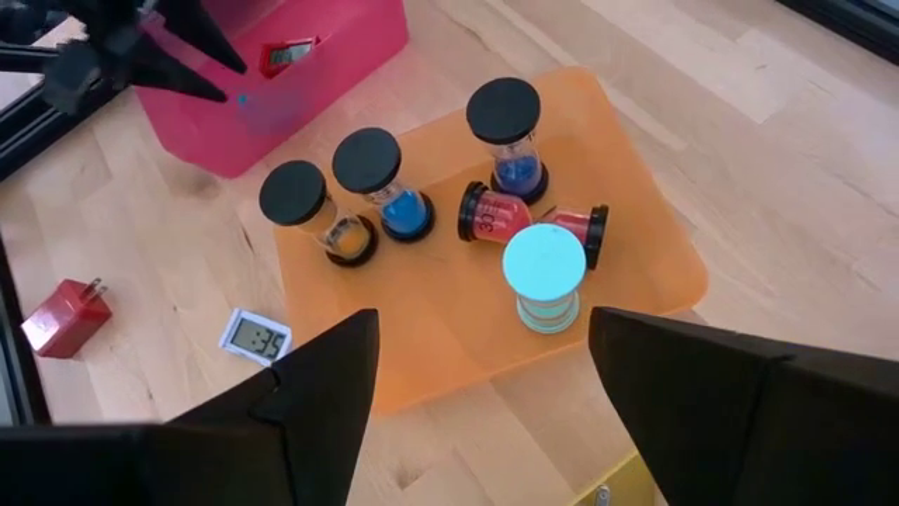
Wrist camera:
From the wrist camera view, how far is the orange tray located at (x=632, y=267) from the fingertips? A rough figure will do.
around 25 centimeters
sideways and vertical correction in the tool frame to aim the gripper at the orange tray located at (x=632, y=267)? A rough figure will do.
right 12 centimeters and down 7 centimeters
